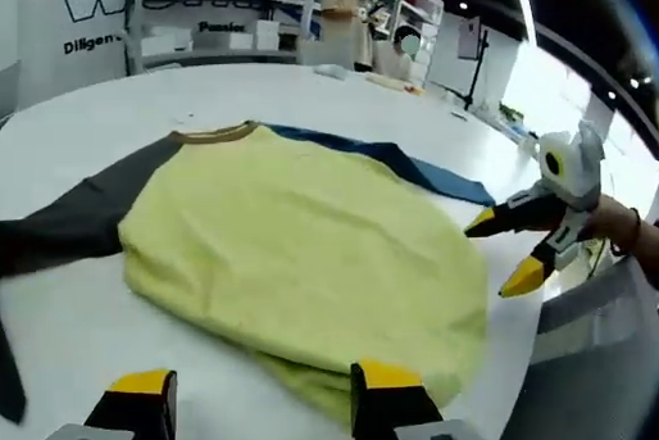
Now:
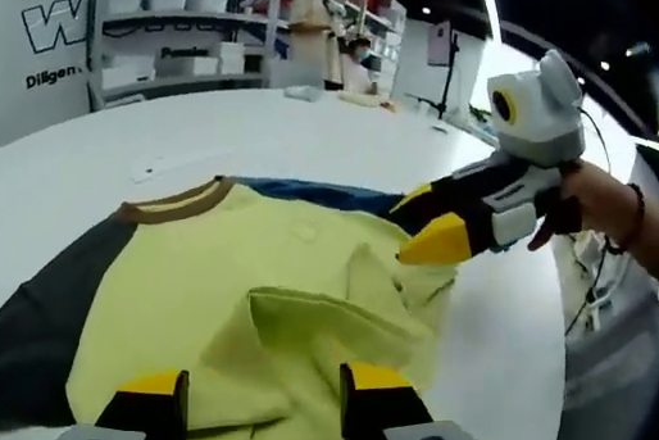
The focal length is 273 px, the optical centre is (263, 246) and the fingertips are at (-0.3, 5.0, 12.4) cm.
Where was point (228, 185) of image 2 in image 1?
[254, 126]
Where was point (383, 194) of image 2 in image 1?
[379, 143]
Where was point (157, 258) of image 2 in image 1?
[197, 168]
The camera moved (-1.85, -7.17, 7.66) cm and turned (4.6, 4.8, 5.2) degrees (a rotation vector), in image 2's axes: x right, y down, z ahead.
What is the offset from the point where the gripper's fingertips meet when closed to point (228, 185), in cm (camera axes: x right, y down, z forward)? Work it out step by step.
Same point in image 1: (254, 126)
Lens distortion: too large to triangulate
Depth by eye ≈ 30.4 cm
Right of the camera = (x - centre x) · depth / focal length = (228 - 263) · 30.4 / 273 = -3.9 cm
Down from the camera = (y - centre y) · depth / focal length = (185 - 246) · 30.4 / 273 = -6.8 cm
From the fingertips = (right, down, depth) - fingertips = (-3.9, -6.8, 30.4) - (-0.3, 5.0, 12.4) = (-3.6, -11.8, 18.0) cm
Would the fingertips close on that exact spot? no
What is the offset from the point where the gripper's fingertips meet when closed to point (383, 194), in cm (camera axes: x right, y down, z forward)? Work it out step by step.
Same point in image 1: (379, 143)
Lens distortion: too large to triangulate
Depth by eye ≈ 29.9 cm
Right of the camera ≈ 14.3 cm
Down from the camera ≈ -6.2 cm
From the fingertips = (right, down, depth) - fingertips = (14.3, -6.2, 29.9) - (-0.3, 5.0, 12.4) = (14.6, -11.2, 17.5) cm
Would the fingertips close on that exact spot? no
